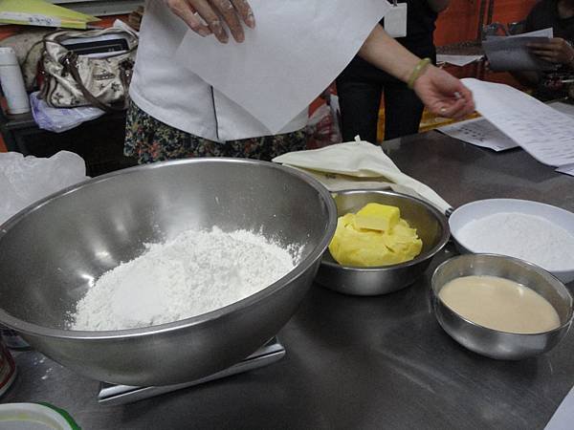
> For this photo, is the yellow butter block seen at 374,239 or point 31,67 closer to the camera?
yellow butter block seen at 374,239
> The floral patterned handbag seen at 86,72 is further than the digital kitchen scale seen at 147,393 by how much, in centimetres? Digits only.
111.7
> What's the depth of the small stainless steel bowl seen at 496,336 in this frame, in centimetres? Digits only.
64.2
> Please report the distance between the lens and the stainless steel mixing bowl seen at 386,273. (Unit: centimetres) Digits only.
74.0
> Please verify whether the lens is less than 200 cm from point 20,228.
Yes.
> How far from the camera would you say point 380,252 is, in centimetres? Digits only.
76.4
